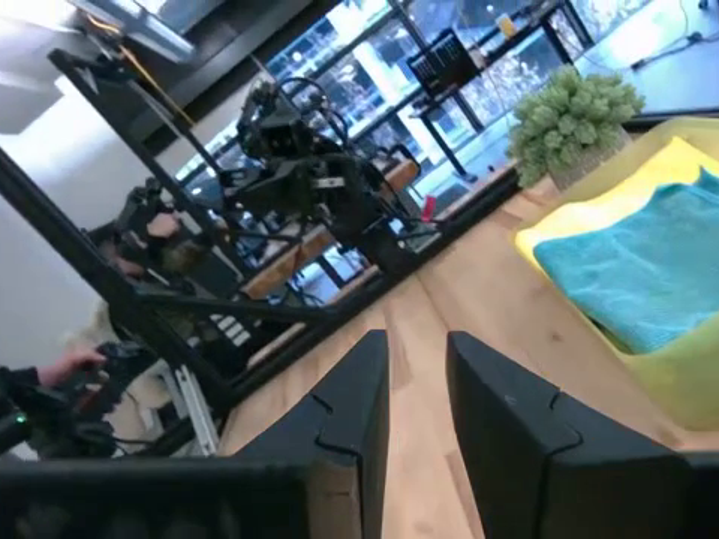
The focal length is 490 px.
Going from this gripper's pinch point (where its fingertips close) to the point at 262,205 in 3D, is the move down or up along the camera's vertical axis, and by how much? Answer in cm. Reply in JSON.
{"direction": "up", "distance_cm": 9.8}

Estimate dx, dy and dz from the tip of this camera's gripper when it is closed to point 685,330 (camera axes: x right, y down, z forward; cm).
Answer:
(15.5, 1.3, 13.7)

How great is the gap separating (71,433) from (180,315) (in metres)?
0.26

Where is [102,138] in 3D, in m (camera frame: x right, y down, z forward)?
(-1.811, -0.926, 3.511)

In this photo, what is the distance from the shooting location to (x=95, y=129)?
3497mm

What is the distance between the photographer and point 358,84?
431.3 centimetres

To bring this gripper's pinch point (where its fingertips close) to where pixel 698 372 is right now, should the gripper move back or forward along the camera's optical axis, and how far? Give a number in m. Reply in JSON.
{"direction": "forward", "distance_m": 0.126}

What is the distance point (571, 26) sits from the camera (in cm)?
415.2

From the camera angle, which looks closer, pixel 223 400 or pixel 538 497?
pixel 538 497

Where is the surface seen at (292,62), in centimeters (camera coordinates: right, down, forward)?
(-58.7, -184.2, 434.7)

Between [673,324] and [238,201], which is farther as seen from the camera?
[238,201]

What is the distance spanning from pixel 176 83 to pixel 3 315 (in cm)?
235.8

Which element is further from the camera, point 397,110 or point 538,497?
point 397,110

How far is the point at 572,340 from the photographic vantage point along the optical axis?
38.4 centimetres

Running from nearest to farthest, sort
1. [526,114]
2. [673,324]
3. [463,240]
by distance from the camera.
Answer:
[673,324] < [526,114] < [463,240]

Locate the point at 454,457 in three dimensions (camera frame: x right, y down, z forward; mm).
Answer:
(72, 142, 365)

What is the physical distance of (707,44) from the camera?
11.202 feet

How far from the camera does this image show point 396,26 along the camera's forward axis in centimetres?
414.8

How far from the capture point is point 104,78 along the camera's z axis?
2.15 m

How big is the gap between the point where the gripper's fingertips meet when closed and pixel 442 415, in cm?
33.3

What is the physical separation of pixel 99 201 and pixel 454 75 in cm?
302.0

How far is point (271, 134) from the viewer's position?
0.63 m

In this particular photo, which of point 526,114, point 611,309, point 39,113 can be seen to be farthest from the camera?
point 39,113

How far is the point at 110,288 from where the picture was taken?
29.28 inches

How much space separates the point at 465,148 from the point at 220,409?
3.99 metres

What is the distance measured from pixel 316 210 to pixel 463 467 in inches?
15.39

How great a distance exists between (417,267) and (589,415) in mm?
711
